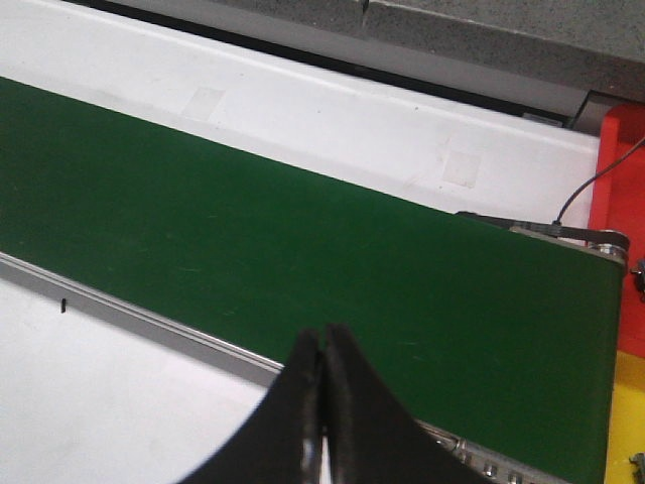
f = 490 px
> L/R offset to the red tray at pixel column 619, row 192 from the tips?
10.4 in right
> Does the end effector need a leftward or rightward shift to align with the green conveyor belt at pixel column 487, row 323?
right
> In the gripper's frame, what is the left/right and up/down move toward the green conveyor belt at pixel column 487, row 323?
4.0 in right; 3.7 in down
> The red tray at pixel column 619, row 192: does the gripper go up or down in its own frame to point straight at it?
down
